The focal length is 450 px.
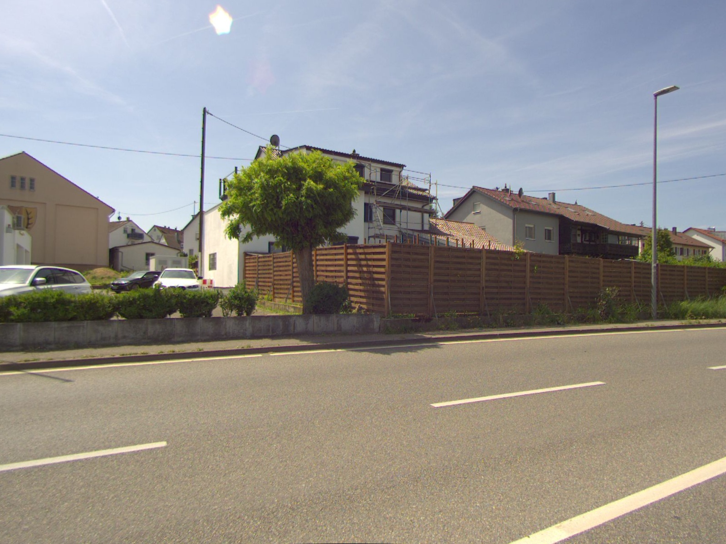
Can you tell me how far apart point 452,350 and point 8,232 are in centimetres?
2052

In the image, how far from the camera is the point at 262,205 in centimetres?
1009

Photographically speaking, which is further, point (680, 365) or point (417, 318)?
point (417, 318)

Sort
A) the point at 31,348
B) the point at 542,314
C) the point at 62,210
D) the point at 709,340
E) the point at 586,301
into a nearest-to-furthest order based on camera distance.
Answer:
the point at 31,348
the point at 709,340
the point at 542,314
the point at 586,301
the point at 62,210

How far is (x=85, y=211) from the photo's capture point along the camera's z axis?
47349 millimetres

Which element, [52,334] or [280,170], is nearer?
[52,334]

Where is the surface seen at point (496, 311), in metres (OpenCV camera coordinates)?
(3.83, 1.09, 12.89)

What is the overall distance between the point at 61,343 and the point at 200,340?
239cm

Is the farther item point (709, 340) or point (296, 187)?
point (709, 340)

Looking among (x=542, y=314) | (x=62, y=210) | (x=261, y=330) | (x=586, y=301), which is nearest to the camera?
(x=261, y=330)

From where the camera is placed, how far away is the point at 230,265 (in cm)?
2125

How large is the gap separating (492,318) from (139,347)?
358 inches

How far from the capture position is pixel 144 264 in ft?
183

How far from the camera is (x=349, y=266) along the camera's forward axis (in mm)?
12556

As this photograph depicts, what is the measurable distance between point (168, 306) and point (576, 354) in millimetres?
8197

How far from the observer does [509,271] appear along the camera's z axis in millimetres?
13502

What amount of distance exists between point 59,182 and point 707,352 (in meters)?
54.3

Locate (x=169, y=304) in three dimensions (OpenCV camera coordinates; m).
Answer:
(-3.96, 0.64, 9.02)

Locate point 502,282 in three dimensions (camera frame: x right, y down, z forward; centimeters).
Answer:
(415, 30, 1336)

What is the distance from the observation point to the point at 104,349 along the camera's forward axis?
25.4ft

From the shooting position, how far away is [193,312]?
30.3 feet

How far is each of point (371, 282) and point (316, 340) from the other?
10.4 ft

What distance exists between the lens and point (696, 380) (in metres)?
6.80
